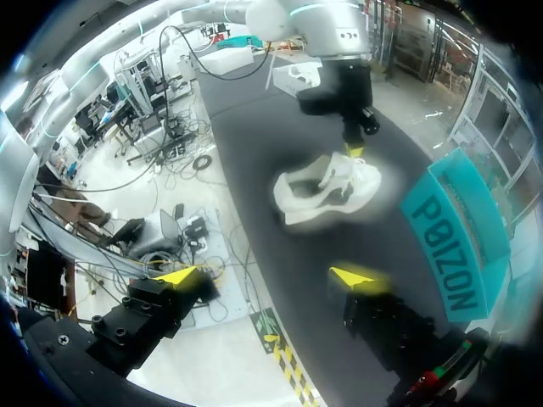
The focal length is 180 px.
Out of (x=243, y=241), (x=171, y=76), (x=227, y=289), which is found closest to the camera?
(x=227, y=289)

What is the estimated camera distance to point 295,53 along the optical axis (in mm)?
3209

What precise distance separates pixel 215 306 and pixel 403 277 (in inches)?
38.09

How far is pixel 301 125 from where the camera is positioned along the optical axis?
0.585 m

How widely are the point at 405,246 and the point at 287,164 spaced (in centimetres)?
39.8

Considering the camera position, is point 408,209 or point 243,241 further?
point 243,241

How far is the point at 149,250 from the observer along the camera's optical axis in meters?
0.966

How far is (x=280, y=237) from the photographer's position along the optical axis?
0.403 m

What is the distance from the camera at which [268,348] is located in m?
0.828

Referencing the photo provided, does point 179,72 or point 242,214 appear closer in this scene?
point 242,214

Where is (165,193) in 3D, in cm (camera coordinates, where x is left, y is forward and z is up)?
(96.2, 151.9, 10.3)

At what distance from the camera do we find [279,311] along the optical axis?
1.068 feet

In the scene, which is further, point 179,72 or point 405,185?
point 179,72

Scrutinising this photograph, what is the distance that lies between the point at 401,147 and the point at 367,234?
395 mm

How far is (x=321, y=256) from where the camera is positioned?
0.369m

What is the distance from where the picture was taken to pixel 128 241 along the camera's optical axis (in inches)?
36.25

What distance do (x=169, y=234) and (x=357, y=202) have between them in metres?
1.064

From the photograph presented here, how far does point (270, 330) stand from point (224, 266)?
1.614ft

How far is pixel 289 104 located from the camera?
0.668 m

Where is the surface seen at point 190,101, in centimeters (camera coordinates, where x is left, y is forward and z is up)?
(125.3, 243.3, 171.6)

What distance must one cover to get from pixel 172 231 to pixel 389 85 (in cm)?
399.5

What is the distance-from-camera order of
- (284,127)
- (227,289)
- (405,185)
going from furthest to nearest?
(227,289), (284,127), (405,185)

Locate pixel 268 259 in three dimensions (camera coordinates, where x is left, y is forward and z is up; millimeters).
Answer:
(-6, 384, -122)
